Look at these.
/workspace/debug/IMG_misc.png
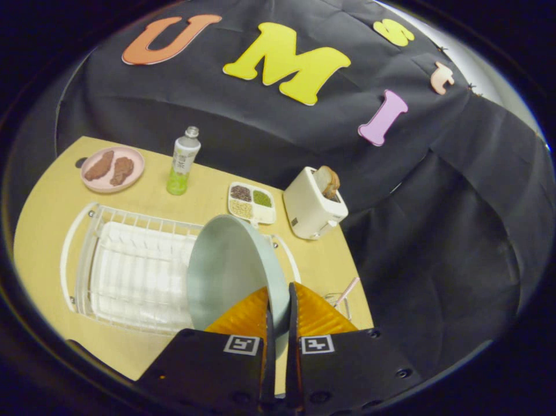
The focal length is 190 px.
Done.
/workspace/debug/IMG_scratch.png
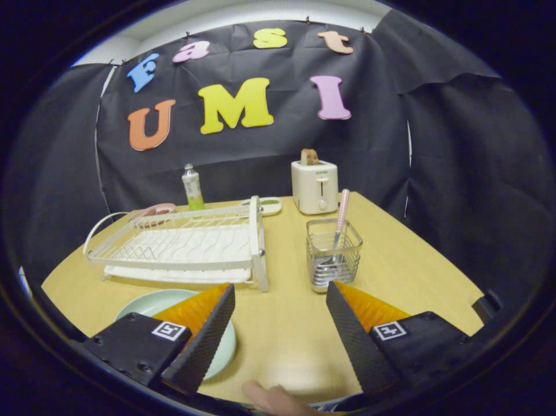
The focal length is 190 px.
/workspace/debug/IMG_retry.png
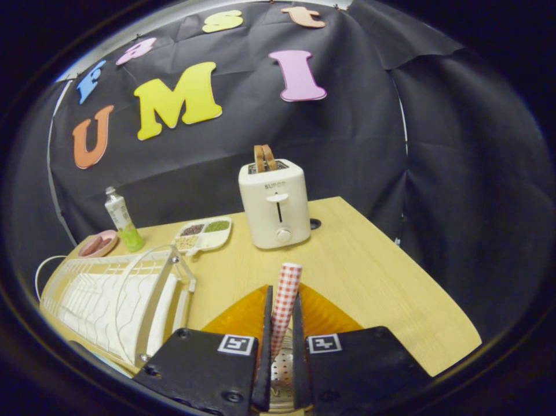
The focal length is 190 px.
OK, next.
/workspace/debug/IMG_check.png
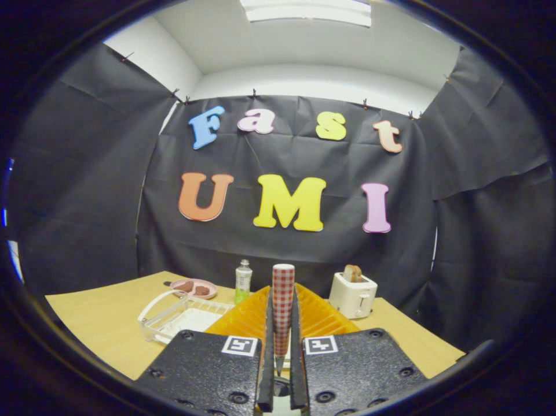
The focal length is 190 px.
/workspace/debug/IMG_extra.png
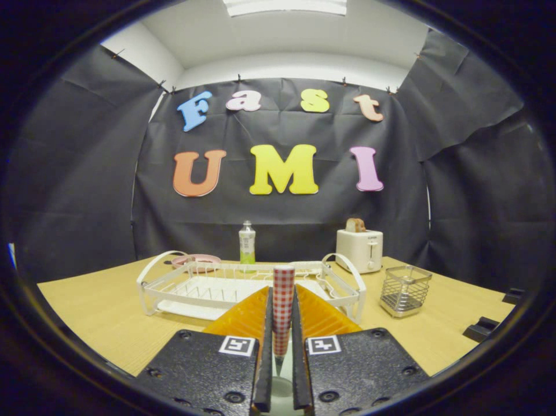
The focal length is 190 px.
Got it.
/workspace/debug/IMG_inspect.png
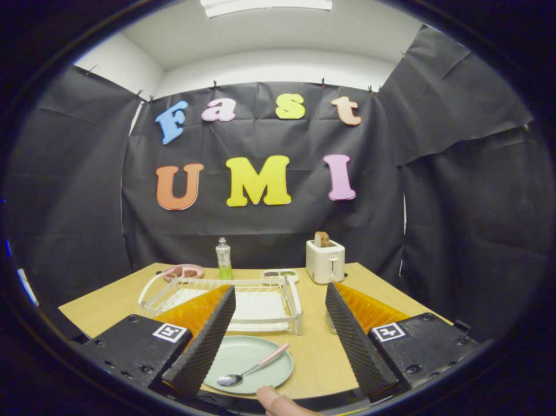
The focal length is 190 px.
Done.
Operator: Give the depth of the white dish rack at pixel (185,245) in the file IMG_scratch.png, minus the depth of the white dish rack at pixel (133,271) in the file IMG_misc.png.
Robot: 14.8 cm.
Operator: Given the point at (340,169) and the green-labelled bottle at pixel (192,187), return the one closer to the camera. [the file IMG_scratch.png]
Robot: The green-labelled bottle at pixel (192,187).
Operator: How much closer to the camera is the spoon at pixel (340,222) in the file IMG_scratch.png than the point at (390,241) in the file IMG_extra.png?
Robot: 55.4 cm.
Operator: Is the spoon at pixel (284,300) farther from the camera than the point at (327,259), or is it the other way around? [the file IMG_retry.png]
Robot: The point at (327,259).
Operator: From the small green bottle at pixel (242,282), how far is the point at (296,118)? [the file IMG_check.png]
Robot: 106.5 cm.
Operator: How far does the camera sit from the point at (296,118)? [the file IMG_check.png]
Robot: 103.3 cm.
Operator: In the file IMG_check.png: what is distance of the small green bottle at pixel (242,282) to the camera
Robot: 61.9 cm.
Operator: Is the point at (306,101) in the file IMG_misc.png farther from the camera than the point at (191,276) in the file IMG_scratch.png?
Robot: Yes.
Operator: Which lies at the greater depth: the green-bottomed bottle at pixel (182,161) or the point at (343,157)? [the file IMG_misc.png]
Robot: The point at (343,157).
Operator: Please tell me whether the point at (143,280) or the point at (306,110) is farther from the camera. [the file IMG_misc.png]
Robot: The point at (306,110).
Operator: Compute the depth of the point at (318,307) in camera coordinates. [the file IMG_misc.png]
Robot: 10.0 cm.
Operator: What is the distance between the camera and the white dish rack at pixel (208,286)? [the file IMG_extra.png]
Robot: 42.2 cm.
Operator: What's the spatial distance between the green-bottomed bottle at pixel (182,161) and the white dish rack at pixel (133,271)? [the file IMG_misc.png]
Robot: 30.7 cm.
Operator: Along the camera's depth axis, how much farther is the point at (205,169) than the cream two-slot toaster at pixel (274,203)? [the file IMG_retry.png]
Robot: 28.1 cm.
